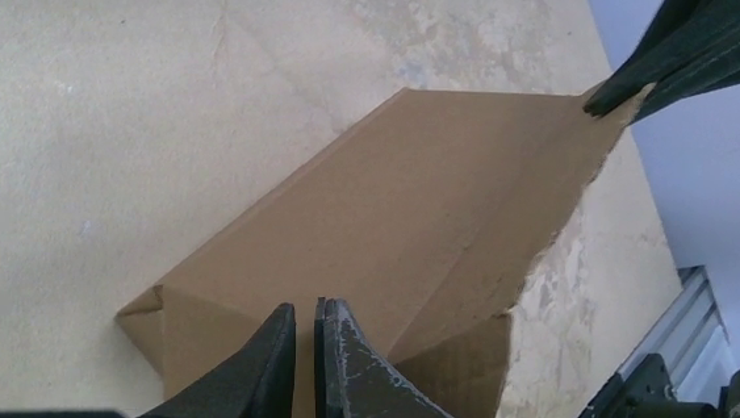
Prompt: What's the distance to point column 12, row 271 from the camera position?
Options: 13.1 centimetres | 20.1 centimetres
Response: 20.1 centimetres

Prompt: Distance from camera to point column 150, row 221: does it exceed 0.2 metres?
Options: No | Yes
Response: Yes

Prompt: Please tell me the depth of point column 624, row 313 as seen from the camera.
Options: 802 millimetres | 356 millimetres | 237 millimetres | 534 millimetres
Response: 534 millimetres

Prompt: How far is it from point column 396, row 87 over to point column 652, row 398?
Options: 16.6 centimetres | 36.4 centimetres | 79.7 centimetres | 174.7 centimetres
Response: 36.4 centimetres

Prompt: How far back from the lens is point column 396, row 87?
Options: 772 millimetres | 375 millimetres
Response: 375 millimetres

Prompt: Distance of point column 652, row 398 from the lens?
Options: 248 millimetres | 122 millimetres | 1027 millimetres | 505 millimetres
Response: 505 millimetres

